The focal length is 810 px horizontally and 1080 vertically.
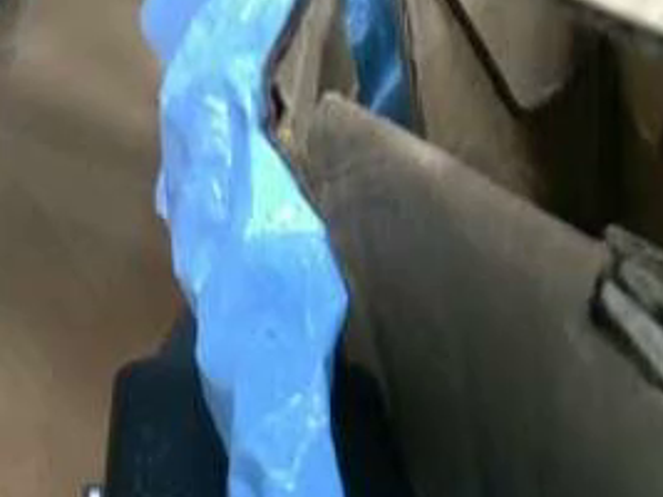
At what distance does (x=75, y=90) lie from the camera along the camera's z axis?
1.321 m

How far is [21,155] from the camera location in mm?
1175

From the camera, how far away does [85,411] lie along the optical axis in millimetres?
992

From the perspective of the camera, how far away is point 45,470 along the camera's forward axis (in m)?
0.914

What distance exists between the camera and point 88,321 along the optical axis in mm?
1073

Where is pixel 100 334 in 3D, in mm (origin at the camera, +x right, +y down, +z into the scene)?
(-317, 88, 1073)

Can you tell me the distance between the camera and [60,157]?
4.001ft

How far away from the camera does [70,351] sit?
1.029 m

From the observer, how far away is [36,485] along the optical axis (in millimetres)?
896

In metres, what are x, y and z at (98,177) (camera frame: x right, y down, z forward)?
(-0.368, -0.085, 1.239)

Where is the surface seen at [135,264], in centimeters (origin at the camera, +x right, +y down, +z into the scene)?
(-29.3, 1.7, 117.7)

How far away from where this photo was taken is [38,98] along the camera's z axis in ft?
4.148
